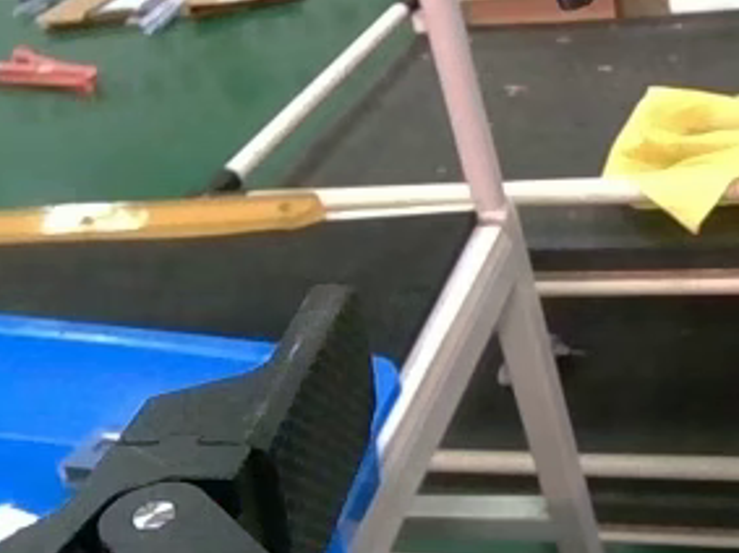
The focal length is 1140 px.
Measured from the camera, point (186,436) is 0.13 m away.
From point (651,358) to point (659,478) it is 0.20 m.
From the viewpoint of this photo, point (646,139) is 1.24 m away.
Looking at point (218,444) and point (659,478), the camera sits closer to point (218,444).
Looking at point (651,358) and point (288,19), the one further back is point (288,19).
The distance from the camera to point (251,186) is 1.49 m.
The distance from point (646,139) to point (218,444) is 1.17 m.
